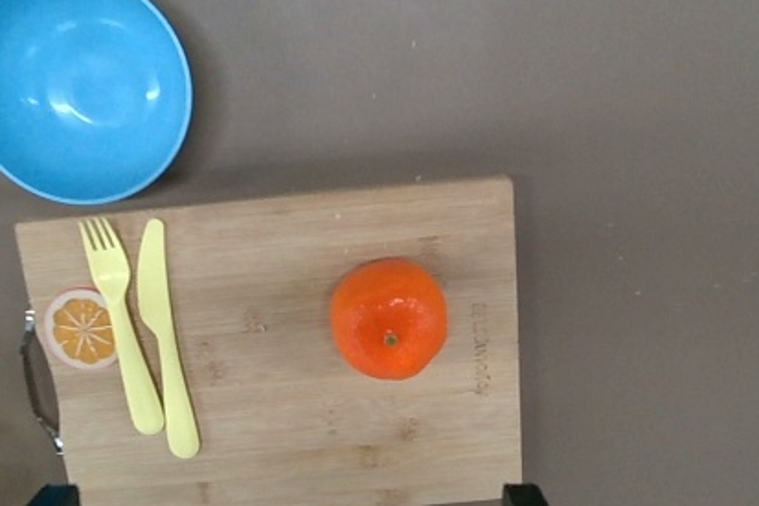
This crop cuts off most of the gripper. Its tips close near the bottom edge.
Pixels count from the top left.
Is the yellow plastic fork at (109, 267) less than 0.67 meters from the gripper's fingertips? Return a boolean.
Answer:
true
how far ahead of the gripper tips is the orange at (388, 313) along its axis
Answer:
26.1 centimeters
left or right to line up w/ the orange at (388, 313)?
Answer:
right
